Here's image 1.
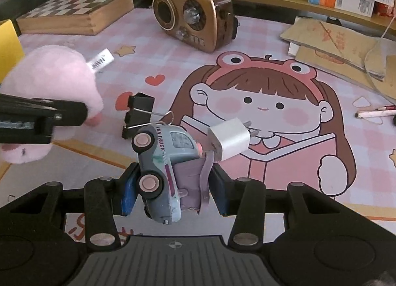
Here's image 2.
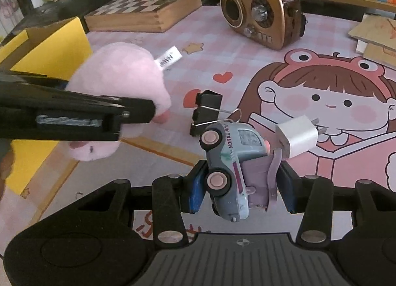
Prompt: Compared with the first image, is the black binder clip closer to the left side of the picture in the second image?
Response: no

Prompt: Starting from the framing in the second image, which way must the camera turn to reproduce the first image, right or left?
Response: right

